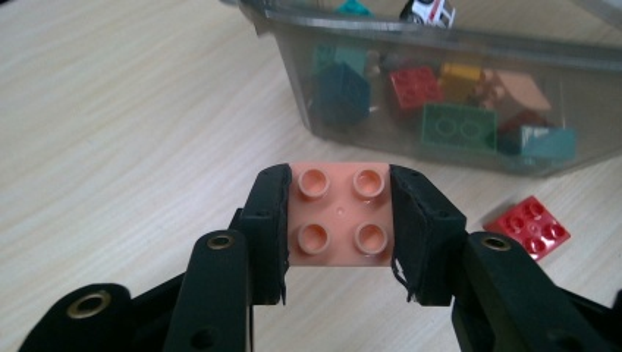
Which is farther away in this picture, the surface at (292,104) or the red brick at (528,225)? Tell me briefly.
The surface at (292,104), I'd say.

Which is farther away in this picture, the surface at (366,115) or the bin at (454,44)? Tell me briefly.
The surface at (366,115), I'd say.

Which is farther away in this picture, the salmon-pink four-stud brick at (339,216) or the surface at (206,72)? Tell me briefly.
The surface at (206,72), I'd say.

Which is farther away in this picture, the surface at (390,72) or the surface at (496,21)? Tell me briefly.
The surface at (496,21), I'd say.

